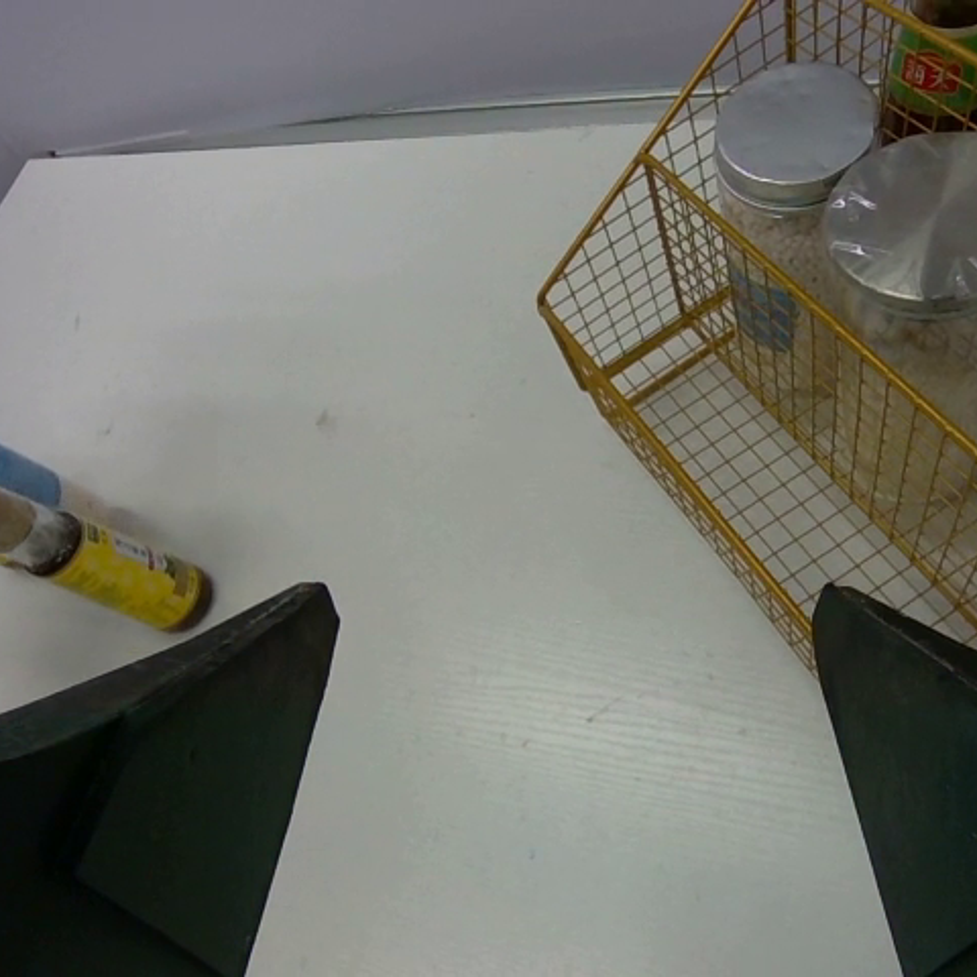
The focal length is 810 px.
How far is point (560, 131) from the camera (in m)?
0.585
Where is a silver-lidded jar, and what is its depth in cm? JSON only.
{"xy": [794, 123], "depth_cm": 28.0}
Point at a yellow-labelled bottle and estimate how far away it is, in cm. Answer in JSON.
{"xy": [84, 558], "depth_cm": 41.7}
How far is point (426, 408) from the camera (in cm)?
51.3
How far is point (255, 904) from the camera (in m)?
0.114
